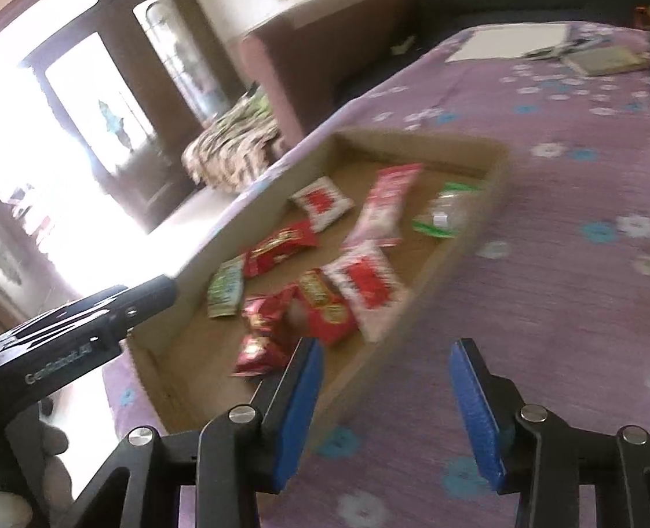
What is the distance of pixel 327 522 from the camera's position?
0.148 metres

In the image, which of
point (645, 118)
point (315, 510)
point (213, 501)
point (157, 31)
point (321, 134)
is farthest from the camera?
point (157, 31)

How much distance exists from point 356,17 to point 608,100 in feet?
4.617

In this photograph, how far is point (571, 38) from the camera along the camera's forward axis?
37.7 centimetres

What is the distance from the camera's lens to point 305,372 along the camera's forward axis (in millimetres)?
102

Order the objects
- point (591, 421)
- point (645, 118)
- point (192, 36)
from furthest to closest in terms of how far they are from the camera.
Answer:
1. point (192, 36)
2. point (645, 118)
3. point (591, 421)

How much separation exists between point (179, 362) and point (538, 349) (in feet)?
0.878

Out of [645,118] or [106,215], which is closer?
[645,118]

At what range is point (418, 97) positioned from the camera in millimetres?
422

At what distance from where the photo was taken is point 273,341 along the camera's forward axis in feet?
0.742

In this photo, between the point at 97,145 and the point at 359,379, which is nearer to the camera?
the point at 359,379

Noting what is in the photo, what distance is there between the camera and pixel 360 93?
1277 millimetres

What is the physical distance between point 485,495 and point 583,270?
0.461 ft

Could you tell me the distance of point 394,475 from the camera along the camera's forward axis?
152 millimetres

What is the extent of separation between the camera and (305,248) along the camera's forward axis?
0.301 meters

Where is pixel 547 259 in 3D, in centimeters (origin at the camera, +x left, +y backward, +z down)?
(-13.7, -19.0, -0.2)

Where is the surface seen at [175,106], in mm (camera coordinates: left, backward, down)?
(1368, -2747, -1346)

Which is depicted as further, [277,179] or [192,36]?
[192,36]

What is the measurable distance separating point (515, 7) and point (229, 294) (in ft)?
5.019

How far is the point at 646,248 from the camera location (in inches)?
6.05

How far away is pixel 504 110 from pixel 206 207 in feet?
8.143

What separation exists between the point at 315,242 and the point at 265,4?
279.1 cm

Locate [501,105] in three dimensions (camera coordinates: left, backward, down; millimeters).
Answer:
(-190, -332, -178)
